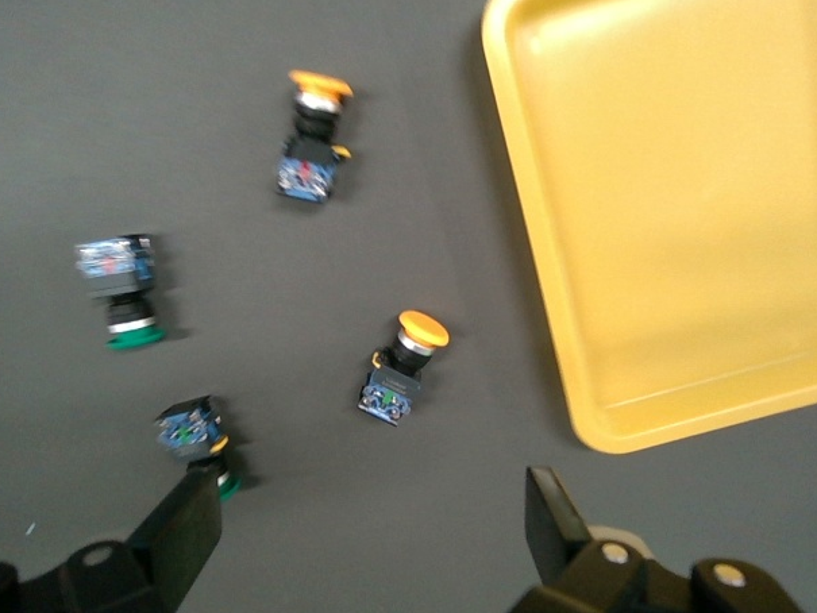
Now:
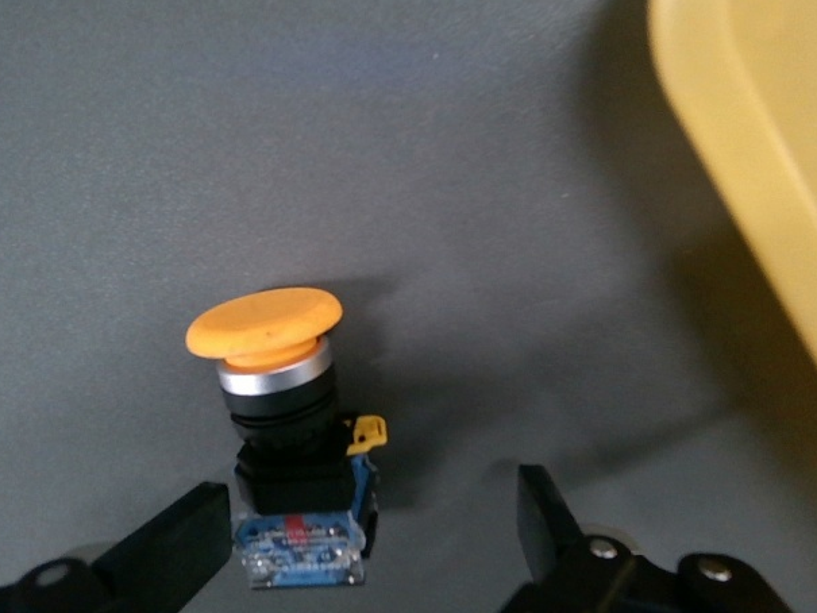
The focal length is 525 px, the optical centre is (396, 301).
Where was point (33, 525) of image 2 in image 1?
[169, 155]
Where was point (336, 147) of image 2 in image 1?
[366, 30]
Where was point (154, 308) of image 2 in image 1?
[267, 70]
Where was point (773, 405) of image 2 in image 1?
[505, 199]
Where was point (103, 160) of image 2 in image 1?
[271, 0]
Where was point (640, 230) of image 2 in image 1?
[472, 105]
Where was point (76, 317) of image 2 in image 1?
[231, 62]
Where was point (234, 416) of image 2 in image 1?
[295, 113]
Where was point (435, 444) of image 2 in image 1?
[365, 173]
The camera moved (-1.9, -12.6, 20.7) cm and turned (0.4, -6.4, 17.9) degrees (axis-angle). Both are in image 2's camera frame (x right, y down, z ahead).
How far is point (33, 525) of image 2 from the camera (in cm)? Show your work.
In image 1: (169, 155)
Lens distortion: small
With the camera's turn undone = (169, 155) rotated by (-0.4, 6.4, -17.9) degrees = (204, 230)
Shift in y = 230 - 525 = -295 px
Pixels from centre = 230 - 301 = -71 px
Depth = (focal length * move down - pixels from centre * move ahead) / shift = (525 * (-12.6) - (-71) * 20.7) / (-295) = (-6615 - (-1469.7)) / (-295) = -5145.3 / (-295) = 17.4 cm
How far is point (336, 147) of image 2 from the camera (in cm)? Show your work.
In image 1: (366, 30)
Lens distortion: small
With the camera's turn undone = (366, 30) rotated by (-0.4, 6.4, -17.9) degrees = (343, 50)
Shift in y = 50 - 147 = -97 px
Pixels from centre = 50 - 301 = -251 px
Depth = (focal length * move down - pixels from centre * move ahead) / shift = (525 * (-12.6) - (-251) * 20.7) / (-97) = (-6615 - (-5195.7)) / (-97) = -1419.3 / (-97) = 14.6 cm
